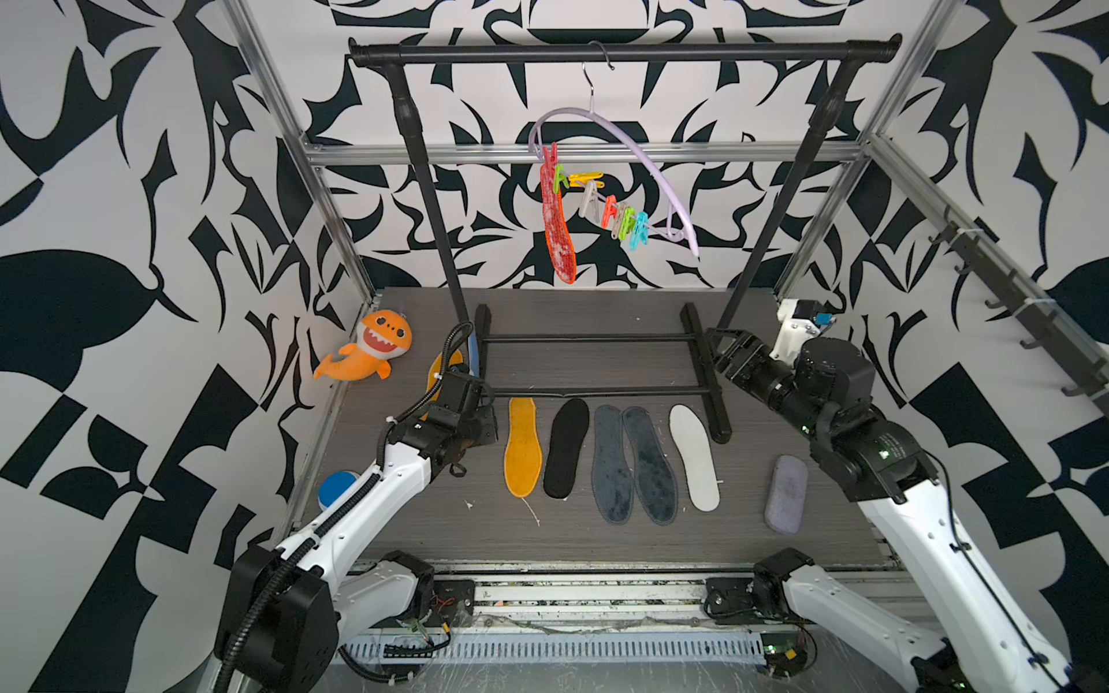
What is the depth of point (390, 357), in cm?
104.8
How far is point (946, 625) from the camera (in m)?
0.416
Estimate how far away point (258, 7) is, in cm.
75.8
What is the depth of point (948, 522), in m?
0.417
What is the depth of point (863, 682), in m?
0.690
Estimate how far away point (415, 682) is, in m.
0.686
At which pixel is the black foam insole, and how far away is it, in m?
(571, 424), 0.979 m
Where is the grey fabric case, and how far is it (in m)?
(784, 503), 0.835 m
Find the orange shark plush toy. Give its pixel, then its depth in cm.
(384, 335), 102.5 cm
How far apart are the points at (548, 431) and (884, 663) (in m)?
0.626
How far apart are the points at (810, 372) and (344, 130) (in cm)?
95.1
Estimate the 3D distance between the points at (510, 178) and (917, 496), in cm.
91.5
